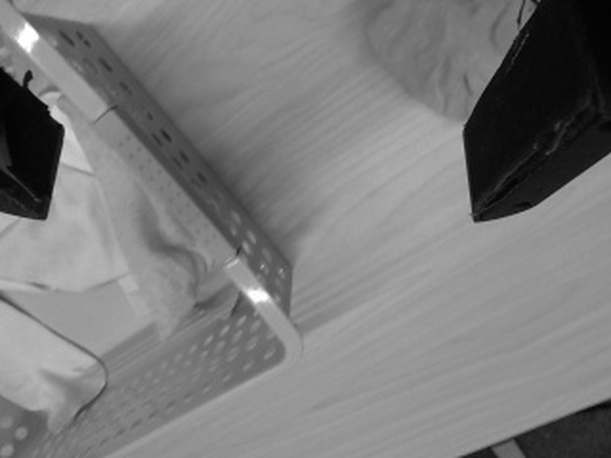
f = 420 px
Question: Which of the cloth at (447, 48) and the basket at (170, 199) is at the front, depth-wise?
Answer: basket

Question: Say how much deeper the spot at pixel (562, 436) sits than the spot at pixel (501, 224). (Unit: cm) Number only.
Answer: 86.4

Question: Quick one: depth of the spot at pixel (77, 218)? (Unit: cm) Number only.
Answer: 25.2

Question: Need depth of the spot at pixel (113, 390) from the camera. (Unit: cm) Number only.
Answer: 32.0

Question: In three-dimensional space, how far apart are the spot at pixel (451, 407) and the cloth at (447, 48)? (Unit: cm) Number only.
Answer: 26.5

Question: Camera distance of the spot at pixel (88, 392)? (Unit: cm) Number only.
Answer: 32.7

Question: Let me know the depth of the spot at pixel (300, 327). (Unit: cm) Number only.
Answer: 30.3

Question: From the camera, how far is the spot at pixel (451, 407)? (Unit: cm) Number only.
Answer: 32.9

